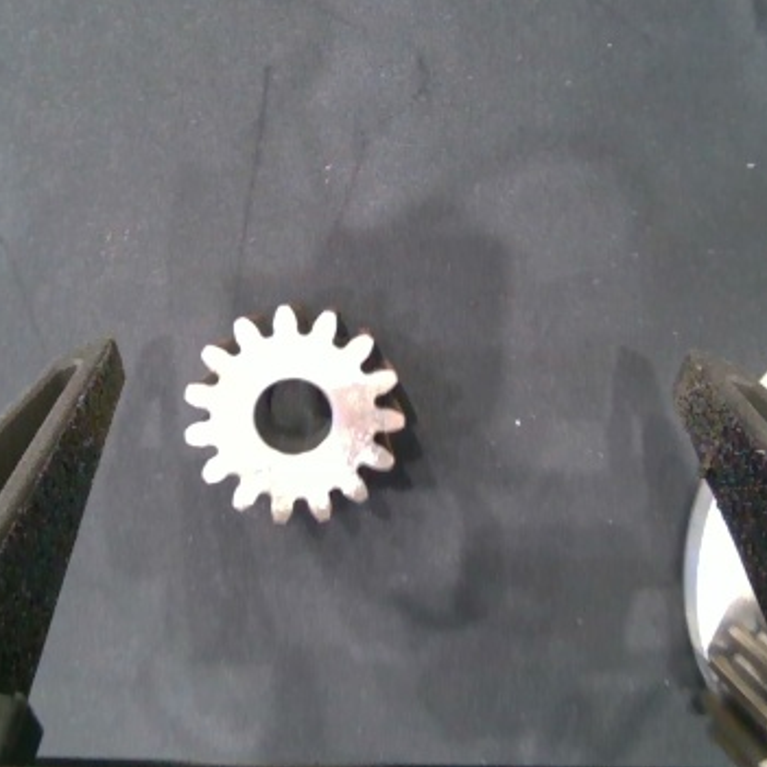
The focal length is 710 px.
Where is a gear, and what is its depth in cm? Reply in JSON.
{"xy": [300, 355], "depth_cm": 13.5}
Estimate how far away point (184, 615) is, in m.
0.169
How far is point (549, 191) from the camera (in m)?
0.155
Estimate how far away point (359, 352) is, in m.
0.135
